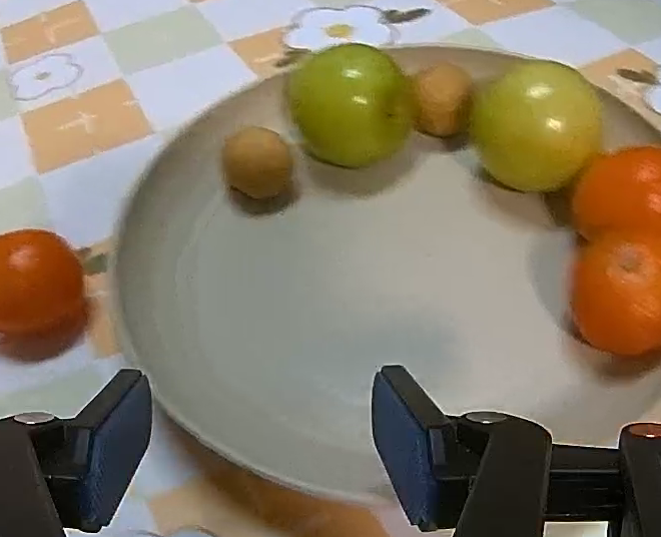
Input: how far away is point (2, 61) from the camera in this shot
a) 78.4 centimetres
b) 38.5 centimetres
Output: b
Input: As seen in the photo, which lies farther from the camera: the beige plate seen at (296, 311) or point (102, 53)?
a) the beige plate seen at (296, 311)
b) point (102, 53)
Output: b
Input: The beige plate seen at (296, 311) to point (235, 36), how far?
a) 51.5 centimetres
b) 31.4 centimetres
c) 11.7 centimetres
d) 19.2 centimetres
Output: d
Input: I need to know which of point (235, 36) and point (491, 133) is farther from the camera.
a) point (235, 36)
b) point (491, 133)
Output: a
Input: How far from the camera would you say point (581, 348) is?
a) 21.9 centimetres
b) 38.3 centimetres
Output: a
